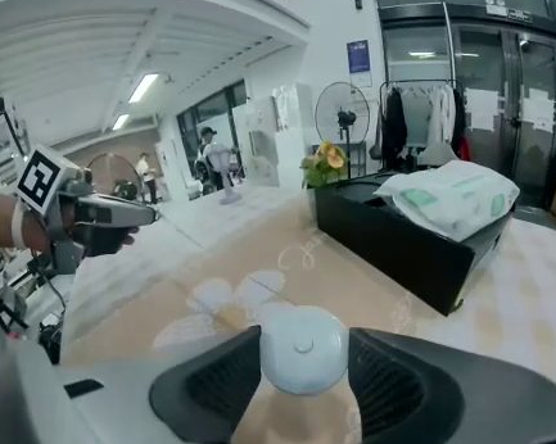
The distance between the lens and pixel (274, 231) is 38.8 centimeters.
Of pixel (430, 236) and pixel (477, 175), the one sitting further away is pixel (477, 175).
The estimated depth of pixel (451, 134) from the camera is 163.5 centimeters.
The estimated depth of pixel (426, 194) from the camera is 17.3 centimeters.
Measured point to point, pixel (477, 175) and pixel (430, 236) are 15.8 centimeters apart.
